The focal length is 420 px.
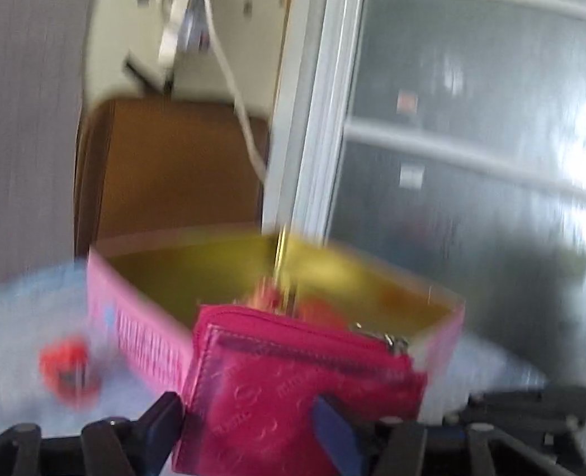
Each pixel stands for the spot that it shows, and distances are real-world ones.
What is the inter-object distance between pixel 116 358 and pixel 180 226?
305mm

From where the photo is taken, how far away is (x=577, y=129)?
1.547ft

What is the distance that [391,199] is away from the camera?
2.158 ft

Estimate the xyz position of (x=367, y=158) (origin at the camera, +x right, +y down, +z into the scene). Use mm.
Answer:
(123, -132, 676)

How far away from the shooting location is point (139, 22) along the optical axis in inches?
19.11

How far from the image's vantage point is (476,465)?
0.234 ft

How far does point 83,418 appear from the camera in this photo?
0.253m

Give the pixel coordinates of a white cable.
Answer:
(234, 87)

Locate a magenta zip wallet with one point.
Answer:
[290, 395]

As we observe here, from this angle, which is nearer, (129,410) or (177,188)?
(129,410)

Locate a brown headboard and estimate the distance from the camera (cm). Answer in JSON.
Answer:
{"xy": [173, 171], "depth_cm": 57.5}

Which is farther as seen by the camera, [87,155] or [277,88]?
[277,88]

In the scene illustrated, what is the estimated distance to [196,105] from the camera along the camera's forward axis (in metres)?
0.580

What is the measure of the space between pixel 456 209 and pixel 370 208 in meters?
0.148

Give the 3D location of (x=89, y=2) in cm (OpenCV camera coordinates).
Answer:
(-24.0, -30.7, 41.5)

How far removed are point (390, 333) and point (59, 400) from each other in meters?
0.385

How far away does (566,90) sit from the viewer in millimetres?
474

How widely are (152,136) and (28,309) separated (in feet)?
0.906

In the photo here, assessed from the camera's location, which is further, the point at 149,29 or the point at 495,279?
the point at 495,279

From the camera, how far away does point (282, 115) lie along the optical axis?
743 mm
